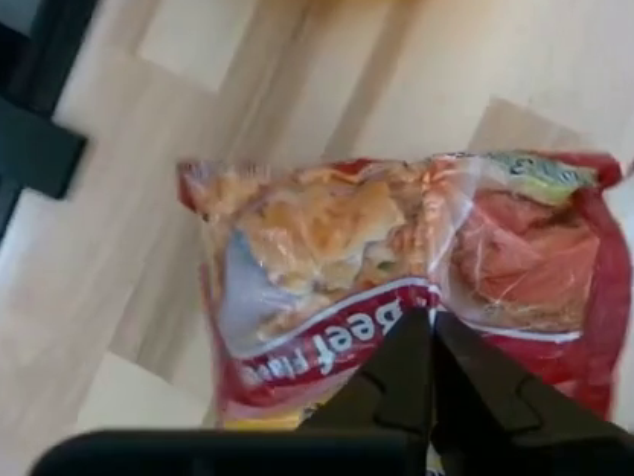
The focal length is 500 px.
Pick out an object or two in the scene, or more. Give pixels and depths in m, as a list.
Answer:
- red noodle packet (407, 281): 0.114 m

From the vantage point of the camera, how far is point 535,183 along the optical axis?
11.9cm

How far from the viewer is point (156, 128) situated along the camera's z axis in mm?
186

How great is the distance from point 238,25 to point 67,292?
11.4cm

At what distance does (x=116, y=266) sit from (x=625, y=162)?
0.586 ft

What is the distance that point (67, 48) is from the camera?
0.191m

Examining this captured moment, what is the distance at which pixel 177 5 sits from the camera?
0.601 ft

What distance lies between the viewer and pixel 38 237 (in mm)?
197

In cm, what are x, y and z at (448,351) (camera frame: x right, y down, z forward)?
(2.2, 1.9, 8.1)

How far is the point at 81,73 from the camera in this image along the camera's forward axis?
0.192 meters

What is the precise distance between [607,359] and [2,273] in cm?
20.9

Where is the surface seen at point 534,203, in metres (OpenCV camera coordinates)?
(0.055, -0.009, 0.119)

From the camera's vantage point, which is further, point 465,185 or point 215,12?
point 215,12

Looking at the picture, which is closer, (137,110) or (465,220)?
(465,220)

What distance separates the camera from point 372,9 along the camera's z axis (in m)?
0.166

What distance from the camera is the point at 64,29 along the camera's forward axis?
0.191 meters

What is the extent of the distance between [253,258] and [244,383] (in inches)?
1.19

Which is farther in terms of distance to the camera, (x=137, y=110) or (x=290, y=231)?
(x=137, y=110)
